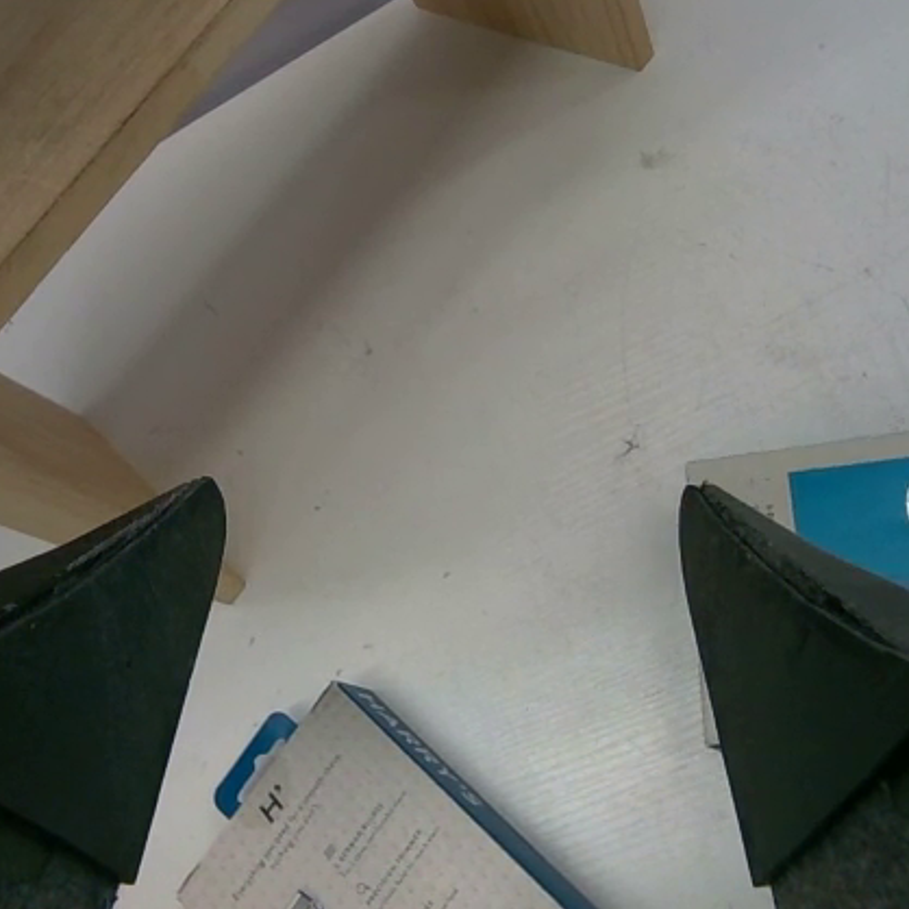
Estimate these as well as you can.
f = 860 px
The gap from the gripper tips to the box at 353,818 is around 252 millimeters.
